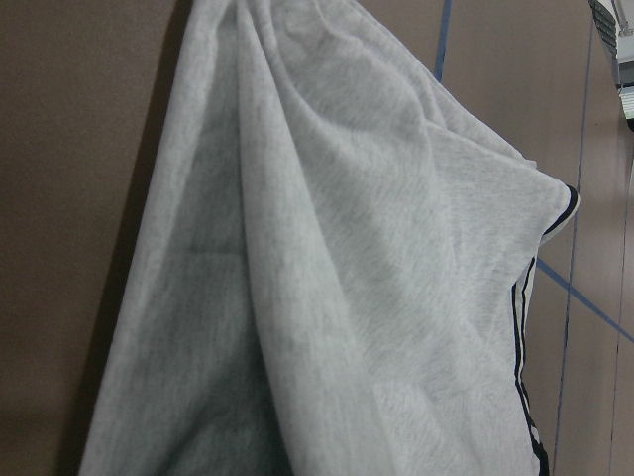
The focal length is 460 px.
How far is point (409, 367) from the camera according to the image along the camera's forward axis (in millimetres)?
244

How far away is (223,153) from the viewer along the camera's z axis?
164 millimetres

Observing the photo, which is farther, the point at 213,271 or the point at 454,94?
the point at 454,94

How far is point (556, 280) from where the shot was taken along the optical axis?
0.515 meters

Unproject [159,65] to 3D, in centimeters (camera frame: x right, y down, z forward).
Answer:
(-5.2, -5.7, 15.1)

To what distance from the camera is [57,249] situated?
0.130 meters

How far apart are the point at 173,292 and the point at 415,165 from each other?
0.385 feet

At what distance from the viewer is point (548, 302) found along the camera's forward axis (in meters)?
0.493

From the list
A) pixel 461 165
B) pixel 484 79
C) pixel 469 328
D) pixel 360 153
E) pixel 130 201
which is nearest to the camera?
pixel 130 201

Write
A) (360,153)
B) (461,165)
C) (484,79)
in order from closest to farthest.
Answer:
1. (360,153)
2. (461,165)
3. (484,79)

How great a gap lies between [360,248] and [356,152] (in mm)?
43

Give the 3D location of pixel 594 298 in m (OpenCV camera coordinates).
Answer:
(0.403, 0.085, 0.668)

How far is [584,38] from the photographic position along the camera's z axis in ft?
1.954

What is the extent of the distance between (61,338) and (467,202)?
8.75 inches

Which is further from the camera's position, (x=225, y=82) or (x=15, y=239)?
(x=225, y=82)

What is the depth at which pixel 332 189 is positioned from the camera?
0.628 ft

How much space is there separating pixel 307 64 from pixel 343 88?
0.017 meters

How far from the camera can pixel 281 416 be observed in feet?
0.459

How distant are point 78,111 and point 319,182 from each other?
91mm

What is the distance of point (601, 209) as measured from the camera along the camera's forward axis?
27.20 inches

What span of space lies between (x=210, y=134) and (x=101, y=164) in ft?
0.123

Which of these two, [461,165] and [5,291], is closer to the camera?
[5,291]

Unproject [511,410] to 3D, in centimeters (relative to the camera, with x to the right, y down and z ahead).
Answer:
(13.7, 11.9, 32.5)
